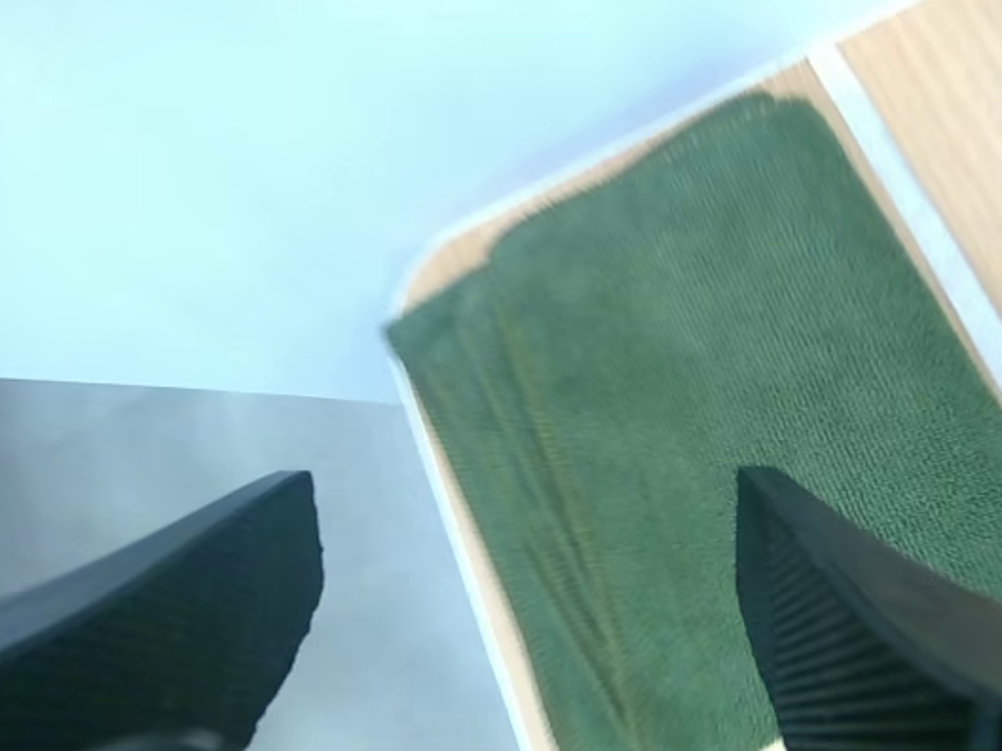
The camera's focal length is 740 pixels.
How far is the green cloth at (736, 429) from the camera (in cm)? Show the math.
True size ≈ 18.4 cm
Edge pixels: (486, 543), (953, 332)
Apparent size = √((953 − 486)² + (543 − 332)²) = 512 px
Distance from the camera = focal length × true size ÷ apparent size = 740 × 18.4 ÷ 512 = 26.6 cm
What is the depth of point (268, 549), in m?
0.098
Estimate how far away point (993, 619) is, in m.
0.066
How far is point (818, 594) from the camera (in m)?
0.078
